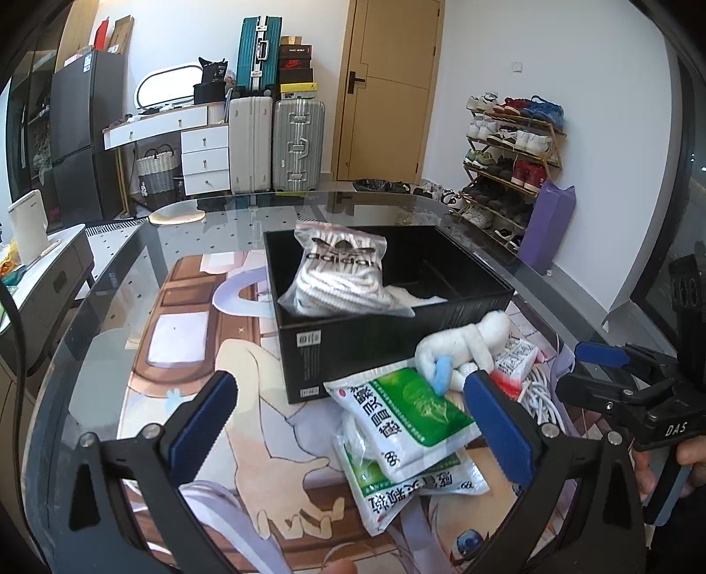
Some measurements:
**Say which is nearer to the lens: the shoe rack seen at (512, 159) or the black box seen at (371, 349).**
black box

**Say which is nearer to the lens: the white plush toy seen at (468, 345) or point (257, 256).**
white plush toy seen at (468, 345)

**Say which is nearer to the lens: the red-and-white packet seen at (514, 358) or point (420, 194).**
red-and-white packet seen at (514, 358)

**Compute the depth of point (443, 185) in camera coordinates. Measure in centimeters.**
223.0

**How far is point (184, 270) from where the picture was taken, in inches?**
11.0

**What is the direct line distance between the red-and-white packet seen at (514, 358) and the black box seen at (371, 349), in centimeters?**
10.6

